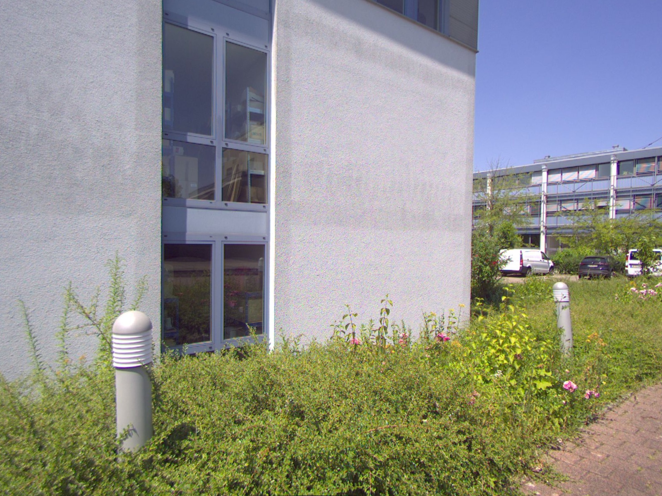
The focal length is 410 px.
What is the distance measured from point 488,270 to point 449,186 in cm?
704

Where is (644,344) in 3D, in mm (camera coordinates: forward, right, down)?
(5422, 4036, 1205)

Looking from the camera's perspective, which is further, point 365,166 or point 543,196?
point 543,196

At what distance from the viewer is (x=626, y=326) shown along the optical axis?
5821 millimetres

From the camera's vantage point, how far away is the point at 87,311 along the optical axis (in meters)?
5.32

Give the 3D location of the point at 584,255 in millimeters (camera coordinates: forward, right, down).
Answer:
(26070, 15802, 464)

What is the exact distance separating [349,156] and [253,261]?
9.00 ft

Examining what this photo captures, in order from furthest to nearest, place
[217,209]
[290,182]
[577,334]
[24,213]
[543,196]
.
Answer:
[543,196] → [290,182] → [217,209] → [577,334] → [24,213]

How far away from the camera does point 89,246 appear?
532 centimetres

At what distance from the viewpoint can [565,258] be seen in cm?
3087

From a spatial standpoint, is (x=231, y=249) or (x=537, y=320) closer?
(x=537, y=320)

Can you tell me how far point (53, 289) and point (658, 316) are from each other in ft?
30.7

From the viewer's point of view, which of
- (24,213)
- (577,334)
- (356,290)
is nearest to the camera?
(24,213)

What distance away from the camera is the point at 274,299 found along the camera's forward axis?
23.2 ft

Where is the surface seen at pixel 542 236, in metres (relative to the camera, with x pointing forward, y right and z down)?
(43.55, 22.03, -1.14)

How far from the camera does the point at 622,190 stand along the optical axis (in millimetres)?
38309

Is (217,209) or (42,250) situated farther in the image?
(217,209)

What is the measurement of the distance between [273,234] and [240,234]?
57 centimetres

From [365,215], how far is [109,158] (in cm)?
475

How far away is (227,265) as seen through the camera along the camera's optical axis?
8.65m

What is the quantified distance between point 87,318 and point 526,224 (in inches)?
1830

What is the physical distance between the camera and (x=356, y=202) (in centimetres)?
819

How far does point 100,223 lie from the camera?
5399mm
